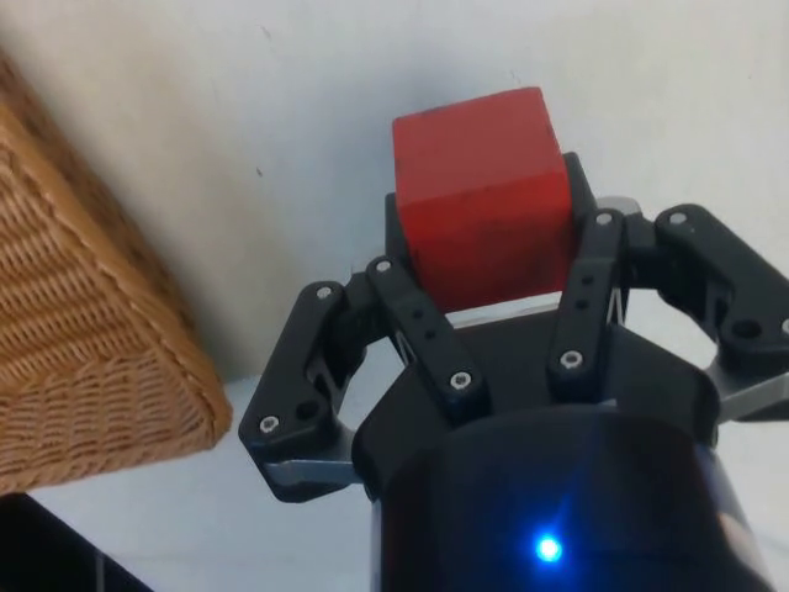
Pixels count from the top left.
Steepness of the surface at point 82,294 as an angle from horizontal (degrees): 2
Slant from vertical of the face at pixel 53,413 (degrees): 19
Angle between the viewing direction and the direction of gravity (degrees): 44
